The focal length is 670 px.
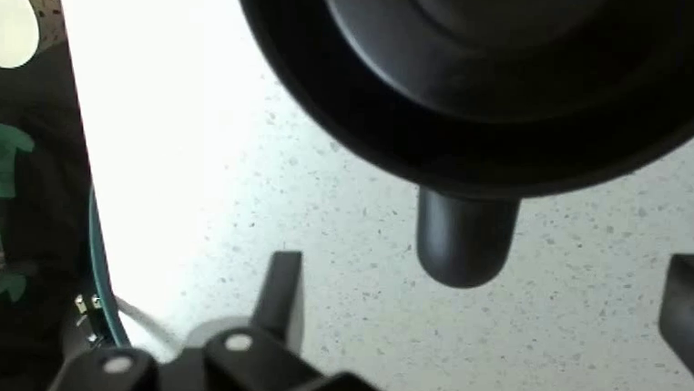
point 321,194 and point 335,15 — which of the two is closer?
point 335,15

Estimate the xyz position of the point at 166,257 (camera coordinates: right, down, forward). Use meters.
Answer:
(-0.113, 0.039, 0.418)

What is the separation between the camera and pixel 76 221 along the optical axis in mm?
779

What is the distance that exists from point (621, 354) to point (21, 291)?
0.615 meters

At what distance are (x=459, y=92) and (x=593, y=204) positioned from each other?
20.4 cm

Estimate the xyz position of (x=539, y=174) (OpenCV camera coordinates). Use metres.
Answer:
(0.048, -0.005, 0.165)

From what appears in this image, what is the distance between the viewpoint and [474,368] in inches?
16.06

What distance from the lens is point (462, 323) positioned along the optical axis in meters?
0.397

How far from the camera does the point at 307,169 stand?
1.228 feet

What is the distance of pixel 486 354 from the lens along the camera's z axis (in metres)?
0.402

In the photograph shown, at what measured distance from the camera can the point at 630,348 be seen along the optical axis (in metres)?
0.382

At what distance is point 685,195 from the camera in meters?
0.339

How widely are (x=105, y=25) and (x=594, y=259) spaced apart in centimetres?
29.3

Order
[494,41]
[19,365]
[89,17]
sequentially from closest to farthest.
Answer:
[494,41] → [89,17] → [19,365]

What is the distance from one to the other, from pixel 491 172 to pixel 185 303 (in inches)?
12.08

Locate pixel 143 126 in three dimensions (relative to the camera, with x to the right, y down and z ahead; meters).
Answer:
(-0.116, -0.039, 0.383)

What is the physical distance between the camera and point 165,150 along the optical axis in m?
0.387

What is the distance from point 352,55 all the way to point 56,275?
67.7 cm

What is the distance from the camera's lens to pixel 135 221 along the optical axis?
16.21 inches

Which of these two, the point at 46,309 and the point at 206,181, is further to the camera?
the point at 46,309

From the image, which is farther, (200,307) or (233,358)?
(200,307)

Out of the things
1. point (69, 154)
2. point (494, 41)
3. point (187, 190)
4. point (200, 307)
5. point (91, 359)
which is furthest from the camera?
point (69, 154)

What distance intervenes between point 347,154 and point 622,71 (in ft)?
0.690
